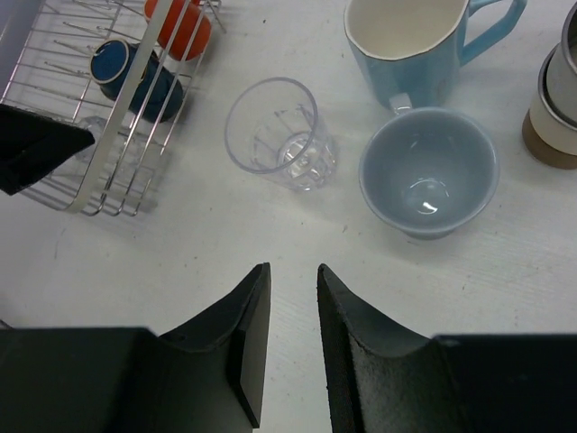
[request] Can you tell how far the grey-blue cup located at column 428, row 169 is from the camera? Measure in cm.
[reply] 28.2 cm
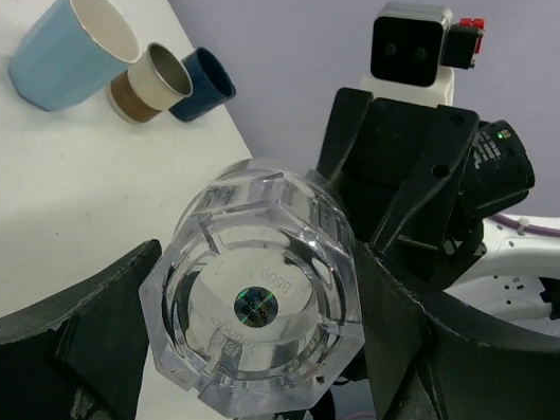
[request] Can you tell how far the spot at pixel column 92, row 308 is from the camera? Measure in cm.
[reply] 8.5 cm
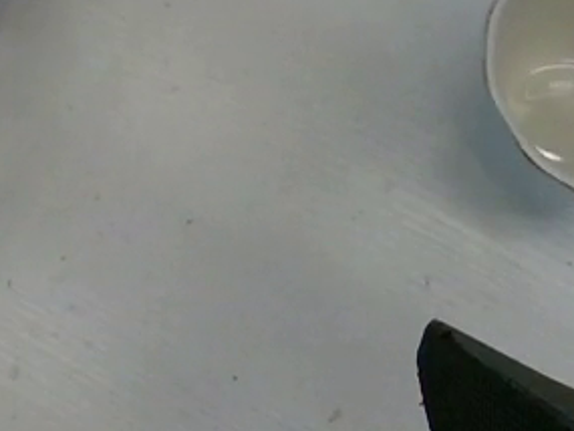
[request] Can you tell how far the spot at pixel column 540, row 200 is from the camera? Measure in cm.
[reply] 32.7 cm
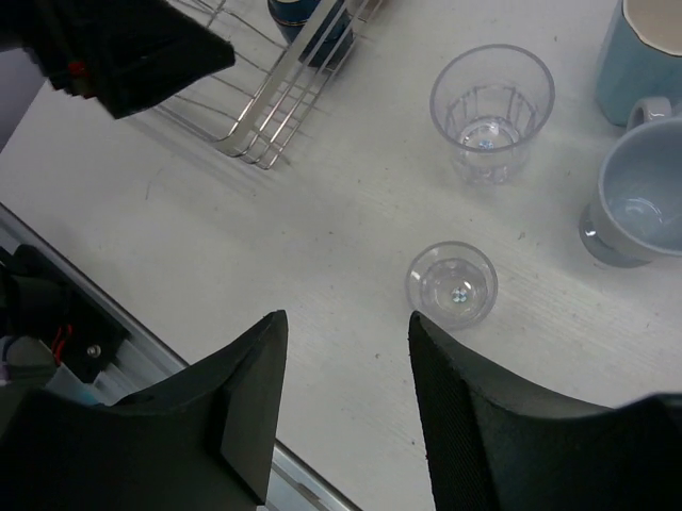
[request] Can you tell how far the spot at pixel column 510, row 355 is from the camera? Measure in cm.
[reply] 33.9 cm
